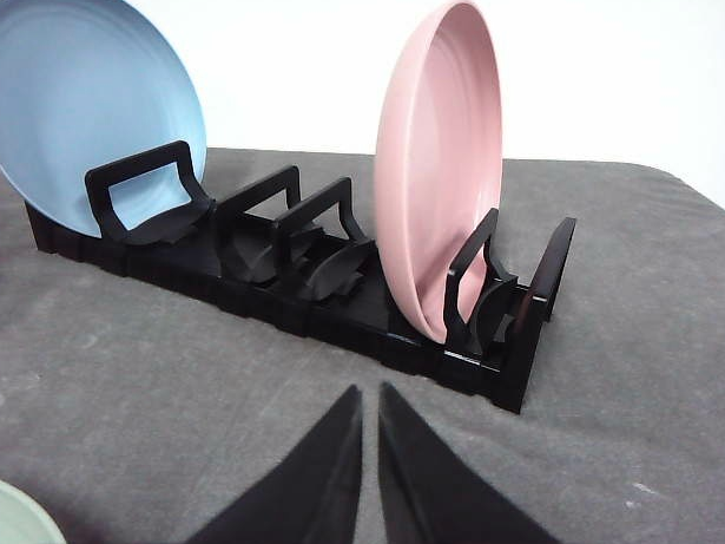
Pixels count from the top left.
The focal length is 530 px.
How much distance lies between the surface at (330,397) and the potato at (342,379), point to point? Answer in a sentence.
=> I don't see the potato anywhere in the frame.
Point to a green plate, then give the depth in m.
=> (17,520), 0.215 meters
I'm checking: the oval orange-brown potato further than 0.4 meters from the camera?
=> I can't spot any oval orange-brown potato.
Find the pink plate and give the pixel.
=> (434,170)
